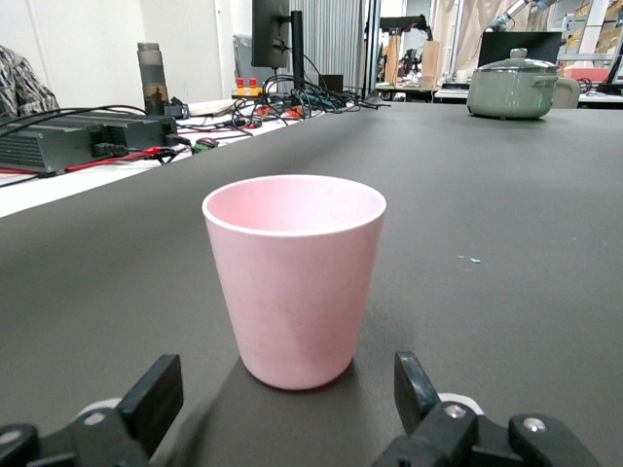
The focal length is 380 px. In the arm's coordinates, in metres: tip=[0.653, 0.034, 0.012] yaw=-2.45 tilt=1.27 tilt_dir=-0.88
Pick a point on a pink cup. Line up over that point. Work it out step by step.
Pink cup: at (295, 237)
Where the gripper would land: (290, 380)
Offset right in the image ≈ 0.006 m
Offset up in the image ≈ -0.012 m (as if seen from straight overhead; perspective puts the point's pixel above the landing spot)
Image right, in the arm's axes = (cos(yaw), sin(yaw)) = (cos(-2.45), sin(-2.45)) = (-0.770, -0.638)
Image up, in the arm's axes = (-sin(yaw), cos(yaw)) = (0.638, -0.770)
Move = offset right × image right + offset up × image up = 0.006 × (-0.770, -0.638) + (-0.012) × (0.638, -0.770) = (-0.012, 0.005) m
Target = tip + move = (0.653, 0.034) + (-0.012, 0.005) = (0.641, 0.039) m
Distance to move = √((-0.012)² + 0.005²) = 0.013 m
Lined up to begin with (within 0.02 m)? 0.013 < 0.02, so yes
